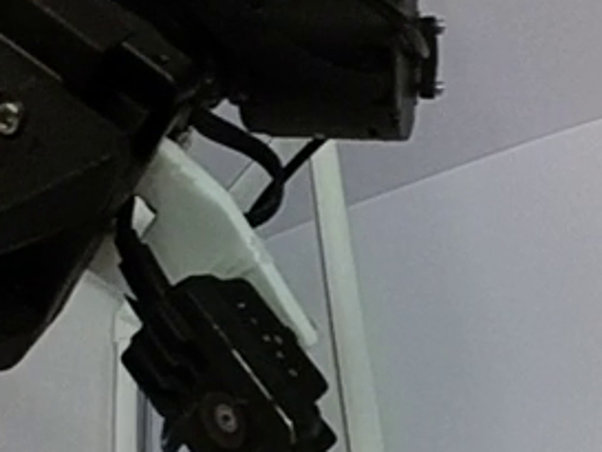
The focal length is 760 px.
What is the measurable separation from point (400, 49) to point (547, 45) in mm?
630

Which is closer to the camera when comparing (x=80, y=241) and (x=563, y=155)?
(x=80, y=241)

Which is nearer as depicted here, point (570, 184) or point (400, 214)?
point (570, 184)

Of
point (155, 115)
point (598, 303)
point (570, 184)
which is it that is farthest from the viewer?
point (570, 184)

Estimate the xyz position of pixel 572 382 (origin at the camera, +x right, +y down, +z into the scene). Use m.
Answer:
(0.265, 0.149, 0.697)

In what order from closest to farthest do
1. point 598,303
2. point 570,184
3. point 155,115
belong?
1. point 155,115
2. point 598,303
3. point 570,184

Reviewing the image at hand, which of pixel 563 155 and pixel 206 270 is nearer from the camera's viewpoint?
pixel 206 270

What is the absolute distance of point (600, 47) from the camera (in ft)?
2.580

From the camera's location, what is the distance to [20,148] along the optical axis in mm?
152

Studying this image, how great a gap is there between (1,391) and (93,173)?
58.6cm

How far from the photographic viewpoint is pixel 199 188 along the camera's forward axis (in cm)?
19.7

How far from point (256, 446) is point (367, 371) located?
0.315 meters

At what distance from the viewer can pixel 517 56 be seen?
0.797 m

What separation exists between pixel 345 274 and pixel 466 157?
1.442 ft

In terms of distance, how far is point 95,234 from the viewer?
17.8 cm

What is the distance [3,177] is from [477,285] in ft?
2.366

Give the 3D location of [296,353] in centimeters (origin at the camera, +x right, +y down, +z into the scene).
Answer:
(-0.1, 3.1, 18.6)

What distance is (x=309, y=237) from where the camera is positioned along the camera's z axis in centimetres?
96.1

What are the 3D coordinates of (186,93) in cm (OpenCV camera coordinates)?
(-2.7, -3.1, 17.6)

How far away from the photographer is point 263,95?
0.237 metres

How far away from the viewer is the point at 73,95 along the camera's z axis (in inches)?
6.27

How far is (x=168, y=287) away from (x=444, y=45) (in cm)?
65.4

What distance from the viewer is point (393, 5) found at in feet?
0.729
